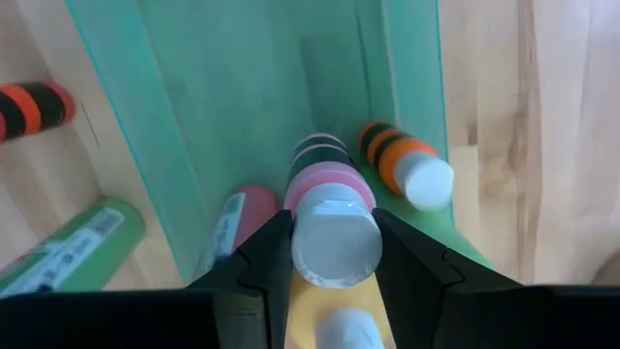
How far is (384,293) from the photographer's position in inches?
3.68

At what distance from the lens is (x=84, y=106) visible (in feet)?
0.759

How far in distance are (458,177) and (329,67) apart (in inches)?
5.75

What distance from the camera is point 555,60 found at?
0.245m

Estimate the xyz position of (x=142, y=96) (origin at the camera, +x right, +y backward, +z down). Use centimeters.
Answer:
(-12.3, -23.2, -5.6)

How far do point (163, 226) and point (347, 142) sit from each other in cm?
17.1

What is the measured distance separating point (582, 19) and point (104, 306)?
33.3 centimetres

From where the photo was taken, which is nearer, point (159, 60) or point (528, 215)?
point (159, 60)

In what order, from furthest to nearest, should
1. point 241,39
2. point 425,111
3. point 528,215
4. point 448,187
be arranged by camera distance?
point 528,215
point 425,111
point 241,39
point 448,187

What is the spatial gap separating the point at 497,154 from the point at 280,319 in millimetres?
259

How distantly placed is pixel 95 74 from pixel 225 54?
0.094 meters

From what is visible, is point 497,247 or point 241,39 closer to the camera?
point 241,39

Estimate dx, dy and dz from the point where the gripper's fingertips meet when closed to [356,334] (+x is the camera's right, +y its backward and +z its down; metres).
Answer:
(0.008, -0.008, 0.042)

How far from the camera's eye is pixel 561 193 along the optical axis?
28.5cm

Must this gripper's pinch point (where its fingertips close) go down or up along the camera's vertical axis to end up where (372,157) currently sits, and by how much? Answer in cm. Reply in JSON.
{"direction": "up", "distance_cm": 2.8}

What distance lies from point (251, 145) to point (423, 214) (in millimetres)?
142

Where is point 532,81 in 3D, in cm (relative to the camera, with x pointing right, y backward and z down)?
(17.9, -24.9, -7.2)

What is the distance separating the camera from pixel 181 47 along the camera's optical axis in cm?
22.3

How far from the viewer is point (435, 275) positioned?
2.54 inches

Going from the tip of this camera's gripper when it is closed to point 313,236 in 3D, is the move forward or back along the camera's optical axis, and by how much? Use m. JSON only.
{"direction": "back", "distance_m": 0.020}

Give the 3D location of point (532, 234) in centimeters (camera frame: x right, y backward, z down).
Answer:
(21.3, -29.7, 5.9)

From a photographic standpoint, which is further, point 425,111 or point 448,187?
point 425,111

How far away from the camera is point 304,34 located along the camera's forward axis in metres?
0.226

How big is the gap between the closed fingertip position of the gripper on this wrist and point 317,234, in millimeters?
22

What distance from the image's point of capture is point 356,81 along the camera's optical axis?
0.240 meters

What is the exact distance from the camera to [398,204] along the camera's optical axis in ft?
0.584

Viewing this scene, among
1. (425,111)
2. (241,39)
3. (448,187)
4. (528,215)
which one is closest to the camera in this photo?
(448,187)
